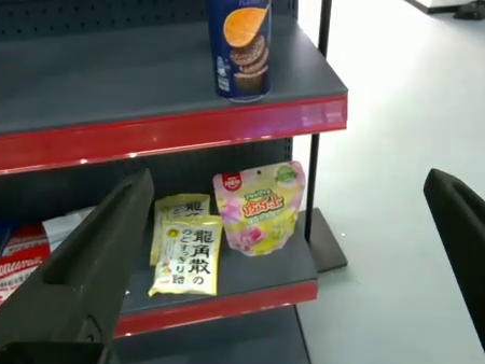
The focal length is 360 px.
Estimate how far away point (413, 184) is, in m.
1.56
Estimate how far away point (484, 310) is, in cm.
9.3
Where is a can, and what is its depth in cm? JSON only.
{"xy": [237, 16], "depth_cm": 31.9}
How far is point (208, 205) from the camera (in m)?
0.83
